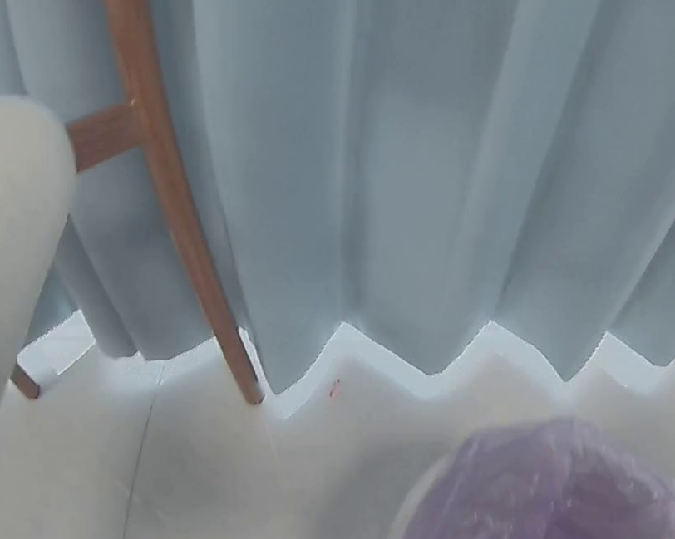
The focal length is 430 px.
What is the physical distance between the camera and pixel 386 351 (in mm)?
619

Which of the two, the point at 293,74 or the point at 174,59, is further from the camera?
the point at 293,74

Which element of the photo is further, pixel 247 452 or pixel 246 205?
pixel 247 452

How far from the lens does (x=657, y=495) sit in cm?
22.2

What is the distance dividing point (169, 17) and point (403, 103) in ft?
0.66

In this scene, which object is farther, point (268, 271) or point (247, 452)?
point (247, 452)

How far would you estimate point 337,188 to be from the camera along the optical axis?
48.6 centimetres

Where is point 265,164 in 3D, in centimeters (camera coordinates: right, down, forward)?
(-6.2, -8.7, 37.5)

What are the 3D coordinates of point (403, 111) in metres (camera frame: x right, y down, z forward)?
(0.053, -0.143, 0.385)

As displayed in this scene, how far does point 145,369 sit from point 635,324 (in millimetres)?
723

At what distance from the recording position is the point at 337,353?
0.62 m

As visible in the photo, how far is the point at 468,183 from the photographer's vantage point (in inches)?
14.55

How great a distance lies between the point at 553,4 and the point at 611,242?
0.848 ft

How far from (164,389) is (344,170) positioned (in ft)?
1.25

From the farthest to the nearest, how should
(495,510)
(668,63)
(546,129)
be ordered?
1. (546,129)
2. (668,63)
3. (495,510)

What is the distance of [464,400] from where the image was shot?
55.2 cm

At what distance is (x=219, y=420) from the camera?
1.829 ft

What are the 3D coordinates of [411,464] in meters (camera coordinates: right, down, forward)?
(0.080, 0.238, 0.493)

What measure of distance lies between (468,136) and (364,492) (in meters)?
0.40

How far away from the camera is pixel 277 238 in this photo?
1.411ft

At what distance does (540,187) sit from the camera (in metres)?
0.46

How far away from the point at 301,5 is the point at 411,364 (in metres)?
0.42

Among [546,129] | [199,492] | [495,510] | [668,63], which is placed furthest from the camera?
[199,492]
